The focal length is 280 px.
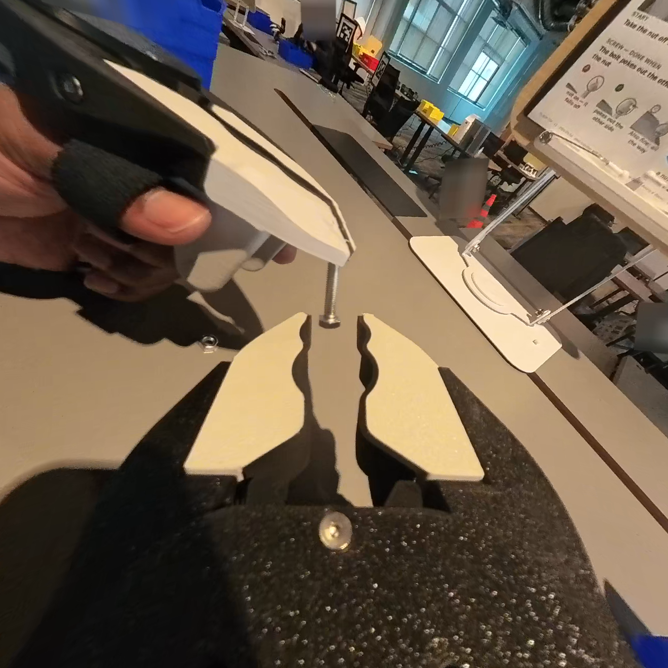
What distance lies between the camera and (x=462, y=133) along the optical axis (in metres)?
3.65

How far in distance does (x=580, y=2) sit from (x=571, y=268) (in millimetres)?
5346

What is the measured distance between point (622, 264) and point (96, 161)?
4.42 m

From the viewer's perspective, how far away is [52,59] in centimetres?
7.2

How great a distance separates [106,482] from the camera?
12.3cm

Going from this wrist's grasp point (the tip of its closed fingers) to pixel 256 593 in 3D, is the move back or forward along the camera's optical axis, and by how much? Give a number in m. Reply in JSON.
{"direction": "back", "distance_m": 0.102}

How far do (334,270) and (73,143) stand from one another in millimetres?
91

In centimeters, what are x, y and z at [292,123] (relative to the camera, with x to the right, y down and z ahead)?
(-6.9, -35.1, 46.8)

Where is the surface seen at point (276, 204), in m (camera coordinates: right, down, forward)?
(-0.019, -0.043, 0.093)

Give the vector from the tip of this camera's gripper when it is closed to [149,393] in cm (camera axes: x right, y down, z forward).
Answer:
(-9.8, 4.2, 0.7)

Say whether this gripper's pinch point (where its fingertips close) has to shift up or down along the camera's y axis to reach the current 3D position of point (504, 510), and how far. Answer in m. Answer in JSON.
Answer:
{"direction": "down", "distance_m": 0.045}

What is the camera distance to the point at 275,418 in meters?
0.07

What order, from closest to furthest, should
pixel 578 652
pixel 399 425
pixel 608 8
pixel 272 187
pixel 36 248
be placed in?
pixel 578 652
pixel 399 425
pixel 272 187
pixel 36 248
pixel 608 8

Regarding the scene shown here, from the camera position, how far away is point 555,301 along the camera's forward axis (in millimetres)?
1844

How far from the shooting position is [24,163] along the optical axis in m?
0.09

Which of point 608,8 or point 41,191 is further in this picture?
point 608,8

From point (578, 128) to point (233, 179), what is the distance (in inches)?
16.80

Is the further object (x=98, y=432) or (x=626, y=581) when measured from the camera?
(x=626, y=581)

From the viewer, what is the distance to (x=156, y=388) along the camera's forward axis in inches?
6.00

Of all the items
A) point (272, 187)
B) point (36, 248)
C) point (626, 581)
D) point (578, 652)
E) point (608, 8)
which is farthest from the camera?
point (608, 8)

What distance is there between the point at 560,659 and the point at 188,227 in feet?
0.41

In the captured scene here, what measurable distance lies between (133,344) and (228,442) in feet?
0.43

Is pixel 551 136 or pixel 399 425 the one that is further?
pixel 551 136

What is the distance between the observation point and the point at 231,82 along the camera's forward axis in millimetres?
461

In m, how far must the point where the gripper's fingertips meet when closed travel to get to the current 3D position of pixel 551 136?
0.38

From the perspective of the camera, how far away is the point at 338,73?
3.71 meters

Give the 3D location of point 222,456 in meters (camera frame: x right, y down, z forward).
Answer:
(-0.026, 0.028, 0.064)
